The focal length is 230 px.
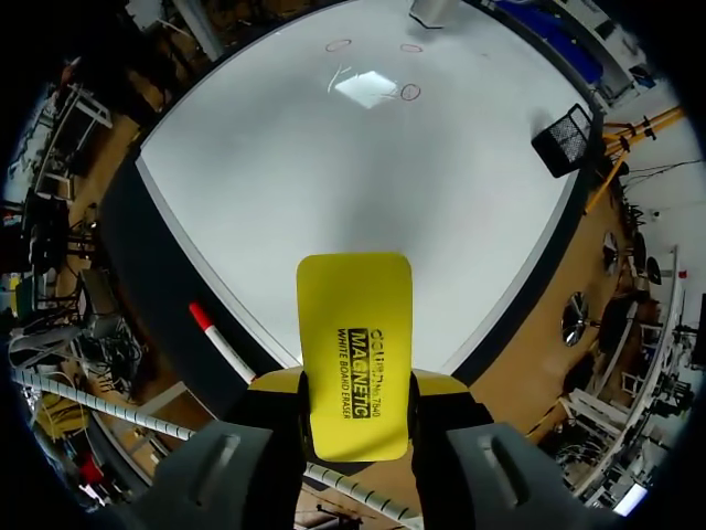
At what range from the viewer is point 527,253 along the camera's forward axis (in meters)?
0.243

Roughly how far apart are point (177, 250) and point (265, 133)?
18.7 centimetres

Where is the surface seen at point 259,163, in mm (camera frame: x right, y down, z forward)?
(-115, -124, 235)

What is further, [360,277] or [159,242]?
[159,242]

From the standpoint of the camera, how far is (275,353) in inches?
9.22

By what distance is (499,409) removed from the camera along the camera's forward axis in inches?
9.99

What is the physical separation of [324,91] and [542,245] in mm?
357

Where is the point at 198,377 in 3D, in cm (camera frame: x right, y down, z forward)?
(-21.8, 14.5, 23.6)

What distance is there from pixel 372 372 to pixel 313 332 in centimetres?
3.0

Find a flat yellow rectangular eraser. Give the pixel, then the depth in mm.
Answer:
[355, 353], 92 mm

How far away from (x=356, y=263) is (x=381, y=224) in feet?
0.492

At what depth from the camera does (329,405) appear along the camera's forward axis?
90 mm

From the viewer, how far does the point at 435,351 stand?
0.239 m

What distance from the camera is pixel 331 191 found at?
236mm

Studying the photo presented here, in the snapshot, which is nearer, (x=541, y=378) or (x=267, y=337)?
(x=267, y=337)

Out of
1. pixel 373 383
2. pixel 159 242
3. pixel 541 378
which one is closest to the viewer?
pixel 373 383

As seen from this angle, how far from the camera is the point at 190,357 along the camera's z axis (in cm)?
23.6

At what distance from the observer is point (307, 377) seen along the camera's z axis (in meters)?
0.093
